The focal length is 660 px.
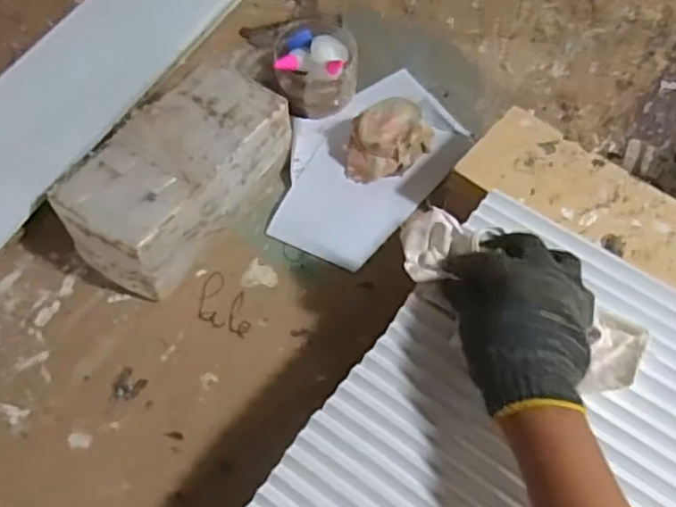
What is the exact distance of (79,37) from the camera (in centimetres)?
73.8

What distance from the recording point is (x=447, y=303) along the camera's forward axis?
20.58 inches

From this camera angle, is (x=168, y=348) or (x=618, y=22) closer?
(x=168, y=348)

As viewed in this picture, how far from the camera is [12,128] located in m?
0.710

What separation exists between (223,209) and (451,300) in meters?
0.244

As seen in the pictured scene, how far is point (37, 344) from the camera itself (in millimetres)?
615

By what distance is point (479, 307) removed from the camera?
47.2 cm

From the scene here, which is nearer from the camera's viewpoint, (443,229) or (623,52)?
(443,229)

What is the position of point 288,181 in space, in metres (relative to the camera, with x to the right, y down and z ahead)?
(-0.053, -0.077, 0.710)

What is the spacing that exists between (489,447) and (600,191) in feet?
0.927

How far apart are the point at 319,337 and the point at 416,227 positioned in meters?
0.161

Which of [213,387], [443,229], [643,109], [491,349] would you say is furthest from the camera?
[643,109]

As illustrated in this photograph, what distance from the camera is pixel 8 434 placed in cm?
56.9

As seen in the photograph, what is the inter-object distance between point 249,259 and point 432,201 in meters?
0.203

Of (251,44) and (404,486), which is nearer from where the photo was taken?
(404,486)

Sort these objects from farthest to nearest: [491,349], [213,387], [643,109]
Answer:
[643,109], [213,387], [491,349]

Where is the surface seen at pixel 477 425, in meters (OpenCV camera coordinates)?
(0.102, 0.125, 0.482)

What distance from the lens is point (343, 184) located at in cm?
71.1

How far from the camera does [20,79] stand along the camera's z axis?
2.304 ft

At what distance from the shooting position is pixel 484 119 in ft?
2.476

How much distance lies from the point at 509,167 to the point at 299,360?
0.273 m

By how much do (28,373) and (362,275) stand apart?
12.76 inches

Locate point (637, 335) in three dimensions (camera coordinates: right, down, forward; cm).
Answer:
(22.8, 6.2, 50.4)
